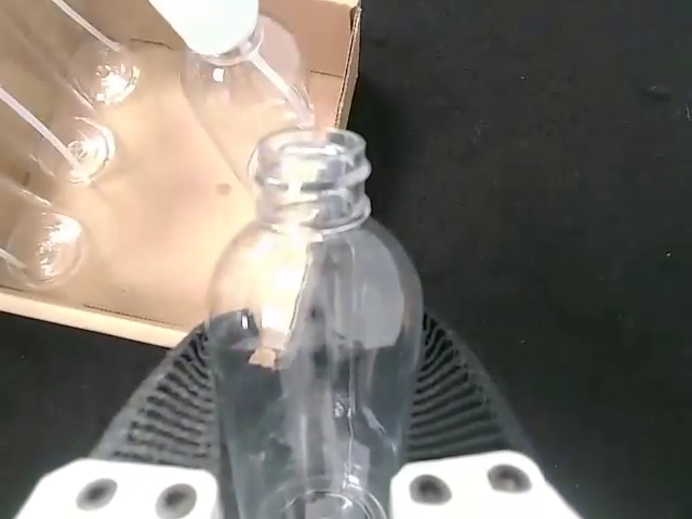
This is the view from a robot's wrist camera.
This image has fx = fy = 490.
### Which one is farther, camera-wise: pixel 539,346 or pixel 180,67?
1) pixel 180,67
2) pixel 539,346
1) pixel 180,67

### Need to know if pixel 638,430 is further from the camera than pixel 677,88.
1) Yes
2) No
2) No

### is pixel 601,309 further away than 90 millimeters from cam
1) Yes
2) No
1) Yes

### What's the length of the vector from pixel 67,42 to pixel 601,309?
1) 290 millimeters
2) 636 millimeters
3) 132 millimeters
1) 290 millimeters

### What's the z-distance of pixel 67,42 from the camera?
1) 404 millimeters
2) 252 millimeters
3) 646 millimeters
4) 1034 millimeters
2) 252 millimeters

